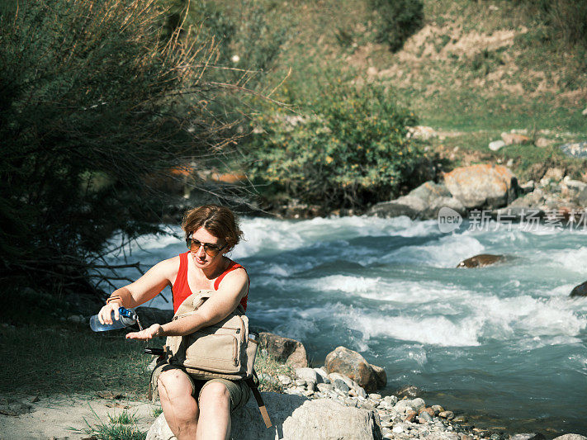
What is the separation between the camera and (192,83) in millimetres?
8040

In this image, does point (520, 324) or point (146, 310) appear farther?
point (520, 324)

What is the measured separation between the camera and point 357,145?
1765 centimetres

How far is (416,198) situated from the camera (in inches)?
692

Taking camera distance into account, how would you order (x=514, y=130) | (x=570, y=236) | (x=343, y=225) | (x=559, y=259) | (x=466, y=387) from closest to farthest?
(x=466, y=387) < (x=559, y=259) < (x=570, y=236) < (x=343, y=225) < (x=514, y=130)

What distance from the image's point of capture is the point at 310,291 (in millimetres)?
10205

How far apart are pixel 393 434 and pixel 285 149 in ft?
45.4

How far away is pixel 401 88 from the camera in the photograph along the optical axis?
105 ft

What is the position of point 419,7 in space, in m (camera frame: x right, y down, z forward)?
(7.86, -13.26, 37.01)

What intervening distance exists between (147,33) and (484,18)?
30.5m

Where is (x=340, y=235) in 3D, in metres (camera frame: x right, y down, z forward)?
(1.21, 0.40, 15.28)

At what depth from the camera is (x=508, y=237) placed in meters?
14.2

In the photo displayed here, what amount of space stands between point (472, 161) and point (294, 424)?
61.2ft

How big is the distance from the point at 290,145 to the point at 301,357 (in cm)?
1160

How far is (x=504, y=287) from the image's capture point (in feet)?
32.6

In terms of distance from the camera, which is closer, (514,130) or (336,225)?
(336,225)

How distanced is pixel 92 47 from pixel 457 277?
726 cm

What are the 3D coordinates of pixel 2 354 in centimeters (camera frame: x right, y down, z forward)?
(-238, 110, 486)

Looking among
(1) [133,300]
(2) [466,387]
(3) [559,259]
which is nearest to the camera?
(1) [133,300]

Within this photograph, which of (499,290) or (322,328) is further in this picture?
(499,290)

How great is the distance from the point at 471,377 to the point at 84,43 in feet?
19.0

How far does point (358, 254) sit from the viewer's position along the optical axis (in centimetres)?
1312

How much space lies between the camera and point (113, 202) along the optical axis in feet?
26.2
